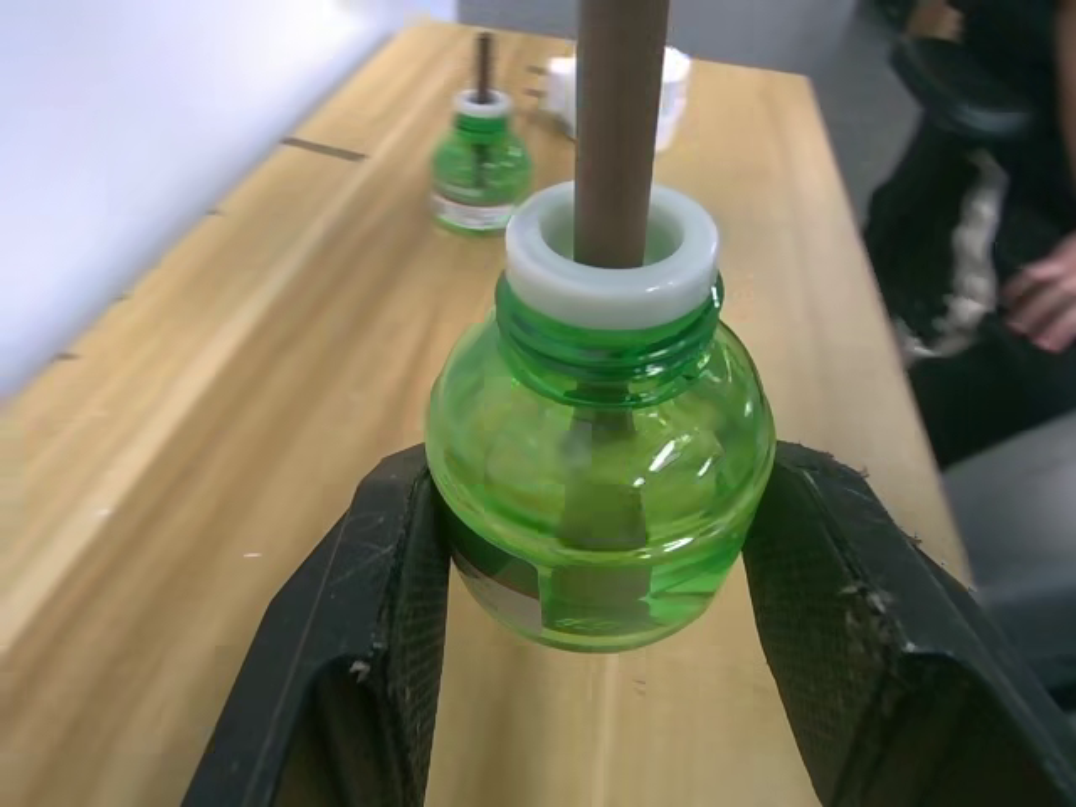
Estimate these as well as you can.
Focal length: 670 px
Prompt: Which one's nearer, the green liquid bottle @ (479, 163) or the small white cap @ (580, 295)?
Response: small white cap

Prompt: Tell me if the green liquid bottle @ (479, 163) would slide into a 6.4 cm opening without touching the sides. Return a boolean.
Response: True

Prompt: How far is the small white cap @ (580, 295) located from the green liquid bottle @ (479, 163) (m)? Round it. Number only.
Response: 0.23

